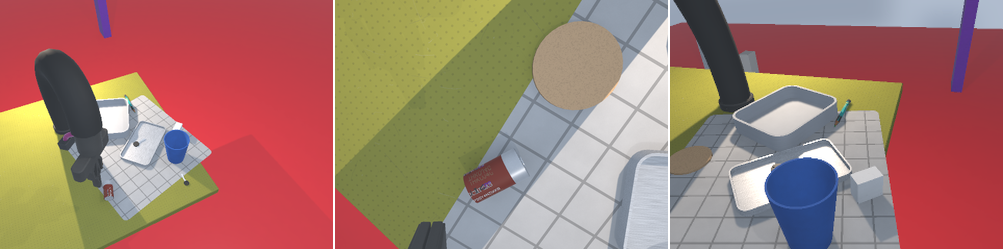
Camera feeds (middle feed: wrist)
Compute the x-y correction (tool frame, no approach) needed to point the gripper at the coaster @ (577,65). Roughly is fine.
right by 5 inches / up by 4 inches
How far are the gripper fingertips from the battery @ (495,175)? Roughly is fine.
4 inches
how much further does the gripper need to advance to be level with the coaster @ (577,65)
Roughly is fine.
4 inches
